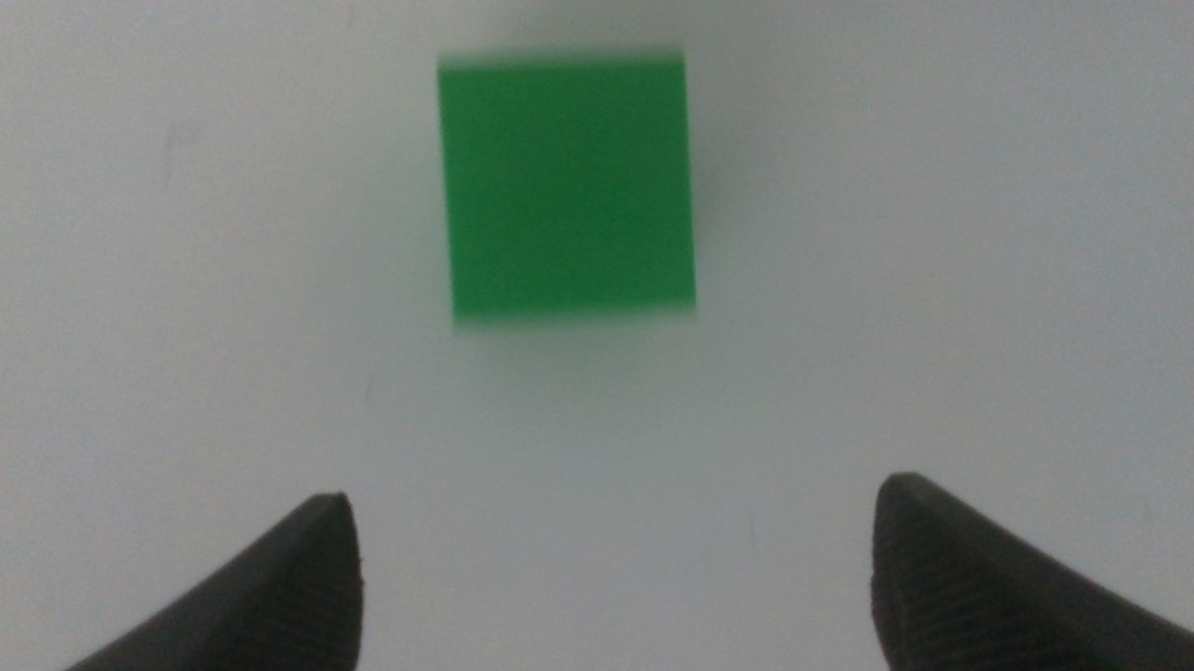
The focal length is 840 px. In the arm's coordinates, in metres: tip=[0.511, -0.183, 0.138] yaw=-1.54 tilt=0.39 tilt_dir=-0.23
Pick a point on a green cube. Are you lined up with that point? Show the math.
Green cube: pixel (568, 187)
Where the gripper would land: (579, 444)
Error right in the picture ≈ -0.003 m
Error up in the picture ≈ 0.058 m
Picture right, in the arm's axes = (cos(yaw), sin(yaw)) = (cos(-1.54), sin(-1.54)) = (0.031, -1.000)
Picture up, in the arm's axes = (-sin(yaw), cos(yaw)) = (1.000, 0.031)
Move = error right × picture right + error up × picture up = -0.003 × (0.031, -1.000) + 0.058 × (1.000, 0.031) = (0.058, 0.005) m
New position = tip + move = (0.511, -0.183) + (0.058, 0.005) = (0.569, -0.178) m
Distance to move = √(0.058² + 0.005²) = 0.058 m
Lined up (within 0.02 m)? 0.058 ≥ 0.02, so no
